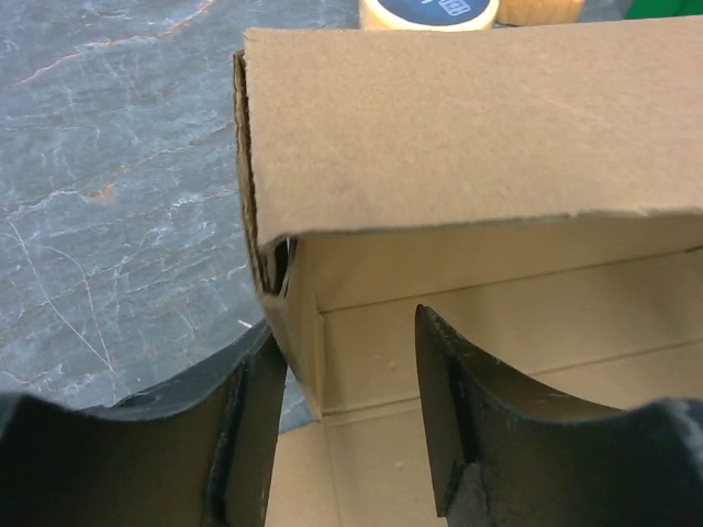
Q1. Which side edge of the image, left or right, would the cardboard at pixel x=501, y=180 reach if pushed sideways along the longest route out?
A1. Left.

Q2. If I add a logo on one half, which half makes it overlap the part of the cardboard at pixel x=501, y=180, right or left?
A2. Right.

